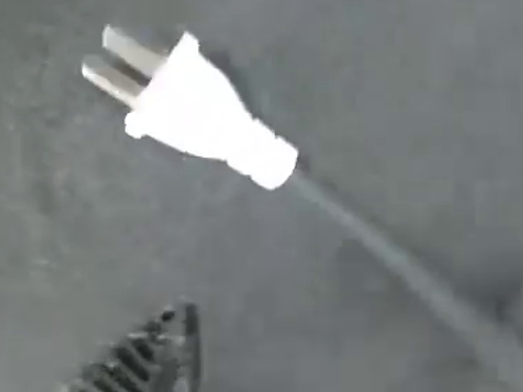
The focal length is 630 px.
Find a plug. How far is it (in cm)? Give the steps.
Position in the image: (188, 108)
Endpoints: (108, 26), (240, 172)
Size in the image = √((240 − 108)² + (172 − 26)²) = 197 px
Actual size ≈ 4.7 cm
Depth = focal length × actual size ÷ size in the image = 630 × 4.7 ÷ 197 = 15.0 cm
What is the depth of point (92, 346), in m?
0.19
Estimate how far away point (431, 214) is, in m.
0.17
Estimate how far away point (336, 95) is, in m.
0.15
